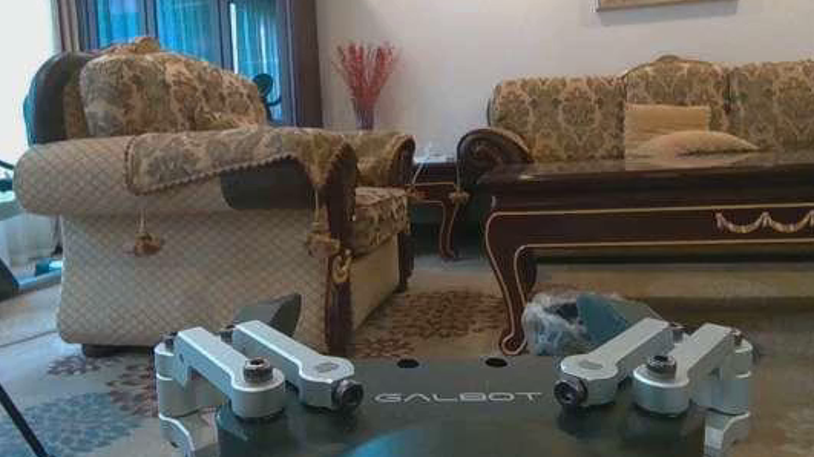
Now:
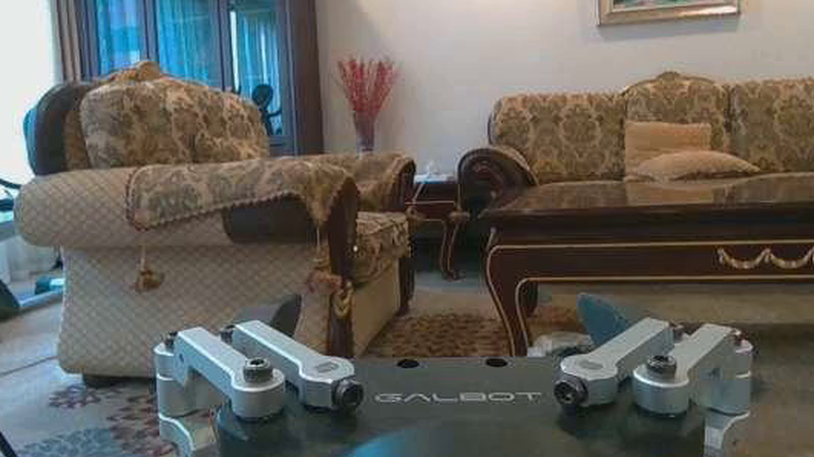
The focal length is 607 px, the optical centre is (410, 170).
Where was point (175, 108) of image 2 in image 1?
[174, 80]
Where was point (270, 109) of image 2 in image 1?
[270, 98]
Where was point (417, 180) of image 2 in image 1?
[416, 161]
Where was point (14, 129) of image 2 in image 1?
[14, 114]
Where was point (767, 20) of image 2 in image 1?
[766, 4]
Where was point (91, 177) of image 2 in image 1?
[90, 144]
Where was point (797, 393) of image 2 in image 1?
[796, 357]
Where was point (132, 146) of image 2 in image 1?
[131, 115]
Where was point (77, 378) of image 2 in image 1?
[76, 348]
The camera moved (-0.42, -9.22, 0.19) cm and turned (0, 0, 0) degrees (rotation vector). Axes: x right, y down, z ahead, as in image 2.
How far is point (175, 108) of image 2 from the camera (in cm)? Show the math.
In image 1: (174, 80)
Lens distortion: small
Corrected for the turn = (174, 80) rotated by (0, 0, 0) degrees = (174, 80)
Shift in y = 80 - 108 = -28 px
Pixels from centre = 80 - 170 = -90 px
Depth = (focal length * move down - pixels from centre * move ahead) / shift = (607 * (-9.22) - (-90) * 0.19) / (-28) = (-5596.54 - (-17.1)) / (-28) = -5579.44 / (-28) = 199.3 cm
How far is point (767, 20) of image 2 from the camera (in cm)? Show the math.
In image 1: (766, 4)
Lens distortion: small
Corrected for the turn = (766, 4) rotated by (0, 0, 0) degrees = (766, 4)
Shift in y = 4 - 20 = -16 px
Pixels from centre = 4 - 170 = -166 px
Depth = (focal length * move down - pixels from centre * move ahead) / shift = (607 * (-9.22) - (-166) * 0.19) / (-16) = (-5596.54 - (-31.54)) / (-16) = -5565 / (-16) = 347.8 cm
